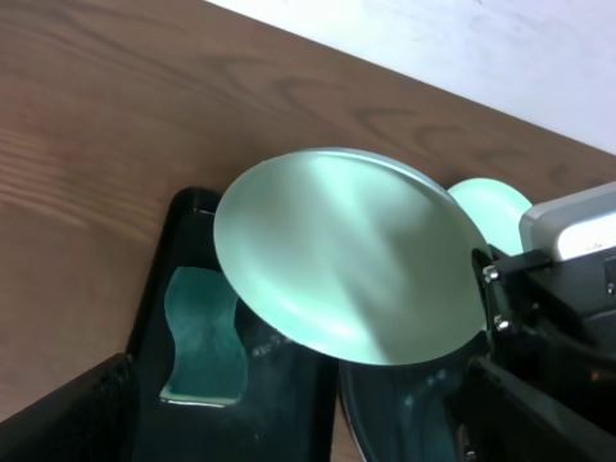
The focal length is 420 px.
Comparing how far point x=519, y=30 and the green sponge at x=202, y=340 are from the camera, the nearer is the green sponge at x=202, y=340.
Ranking point x=393, y=384 and point x=447, y=81 by depth, the farther comes out as point x=447, y=81.
The segment joining the green sponge at x=202, y=340 and point x=240, y=326 has a length of 3.9cm.
Measured from the camera, point x=116, y=344 is 36.6cm away.
The real-world distance between point x=447, y=81 and point x=393, y=384 is approximately 44.7cm.
The distance between the camera and point x=597, y=28 comes out to 52.8cm.
From the lens, point x=353, y=415 is about 40.5cm away.
The distance between the lens and point x=240, y=326 is 40.1cm.
